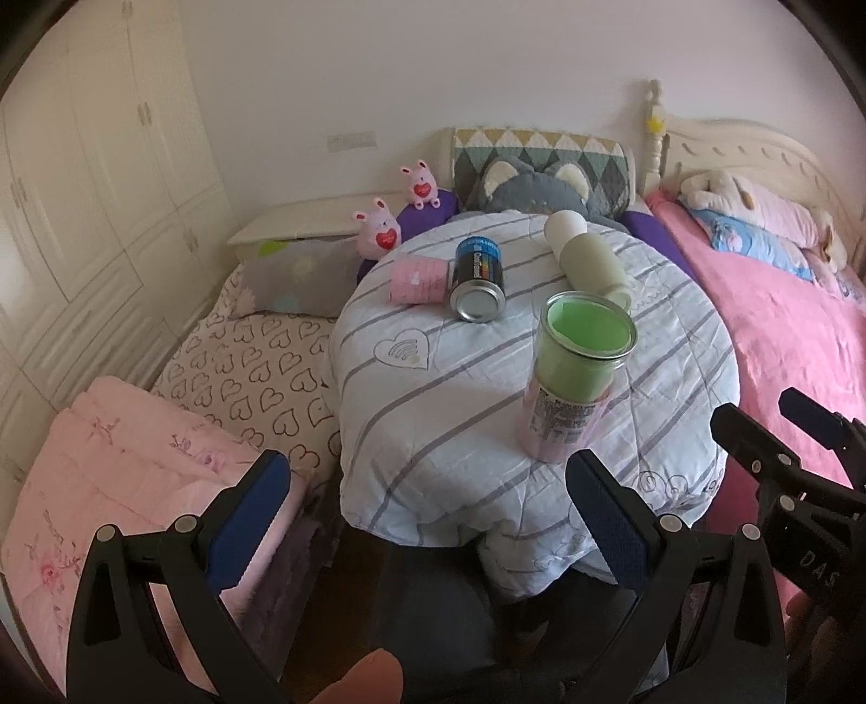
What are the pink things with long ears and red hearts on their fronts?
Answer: They're two pink toy animals that look like rabbits.
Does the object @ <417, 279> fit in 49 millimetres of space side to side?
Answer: no
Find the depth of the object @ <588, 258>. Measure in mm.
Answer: The object @ <588, 258> sits about 369 millimetres away.
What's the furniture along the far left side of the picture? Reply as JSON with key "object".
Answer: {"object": "white wardrobe cabinets"}
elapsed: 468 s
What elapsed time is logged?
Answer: 468 s
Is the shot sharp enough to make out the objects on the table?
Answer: Yes, reasonably sharp
